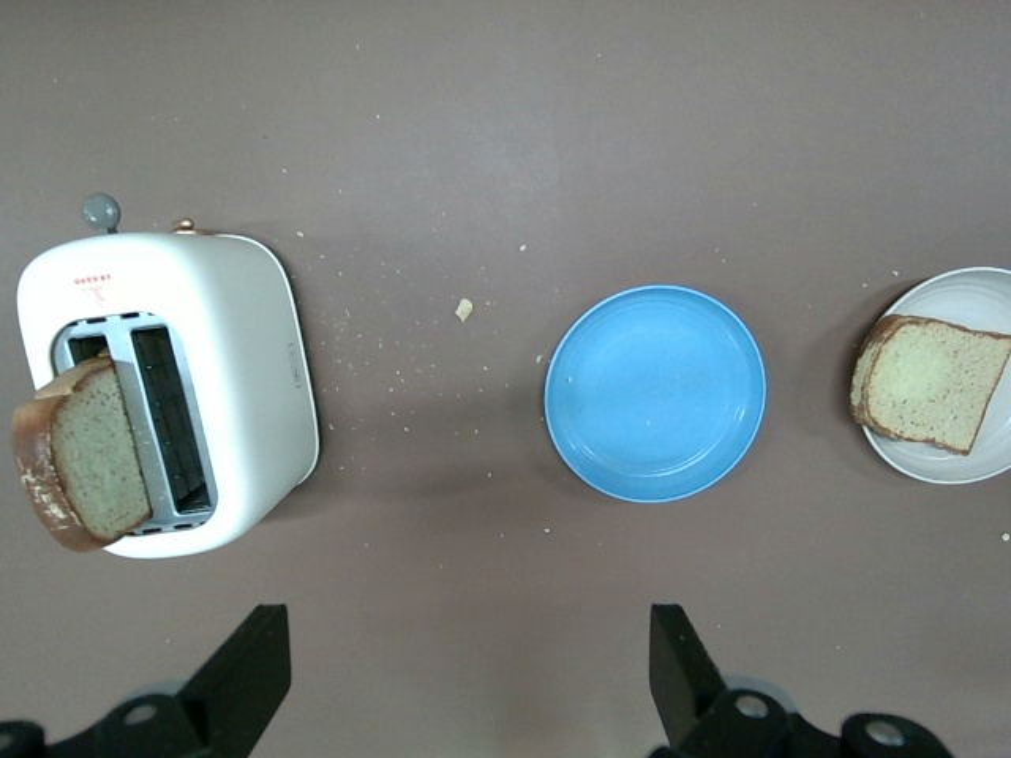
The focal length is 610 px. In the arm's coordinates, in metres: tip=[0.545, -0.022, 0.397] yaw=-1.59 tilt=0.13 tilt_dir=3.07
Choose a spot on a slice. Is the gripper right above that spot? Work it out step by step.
Slice: pixel (75, 450)
Where the gripper would land: (501, 356)
Error right in the image ≈ -0.245 m
Error up in the image ≈ -0.013 m
Image right, in the arm's axes = (cos(yaw), sin(yaw)) = (cos(-1.59), sin(-1.59)) = (-0.019, -1.000)
Image up, in the arm's axes = (-sin(yaw), cos(yaw)) = (1.000, -0.019)
Move = error right × image right + error up × image up = -0.245 × (-0.019, -1.000) + (-0.013) × (1.000, -0.019) = (-0.008, 0.245) m
New position = tip + move = (0.545, -0.022) + (-0.008, 0.245) = (0.537, 0.223) m
Distance to move = √((-0.008)² + 0.245²) = 0.245 m
Lined up (within 0.02 m)? 0.245 ≥ 0.02, so no
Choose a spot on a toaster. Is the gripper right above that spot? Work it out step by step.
Toaster: pixel (187, 307)
Where the gripper would land: (501, 356)
Error right in the image ≈ -0.198 m
Error up in the image ≈ 0.064 m
Image right, in the arm's axes = (cos(yaw), sin(yaw)) = (cos(-1.59), sin(-1.59)) = (-0.019, -1.000)
Image up, in the arm's axes = (-sin(yaw), cos(yaw)) = (1.000, -0.019)
Move = error right × image right + error up × image up = -0.198 × (-0.019, -1.000) + 0.064 × (1.000, -0.019) = (0.068, 0.197) m
New position = tip + move = (0.545, -0.022) + (0.068, 0.197) = (0.613, 0.175) m
Distance to move = √(0.068² + 0.197²) = 0.208 m
Lined up (within 0.02 m)? 0.208 ≥ 0.02, so no
